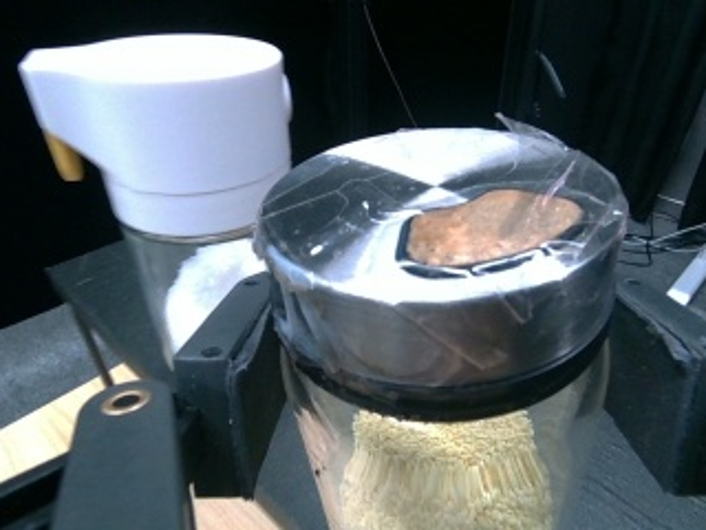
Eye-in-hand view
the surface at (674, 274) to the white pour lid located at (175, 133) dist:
72.2in
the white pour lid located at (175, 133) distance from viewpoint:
6.5in
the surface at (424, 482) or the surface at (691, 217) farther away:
The surface at (691, 217)
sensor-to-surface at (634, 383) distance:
3.1in
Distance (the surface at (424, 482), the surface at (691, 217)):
83.4in
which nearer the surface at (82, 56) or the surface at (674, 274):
The surface at (82, 56)
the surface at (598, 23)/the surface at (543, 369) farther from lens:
The surface at (598, 23)
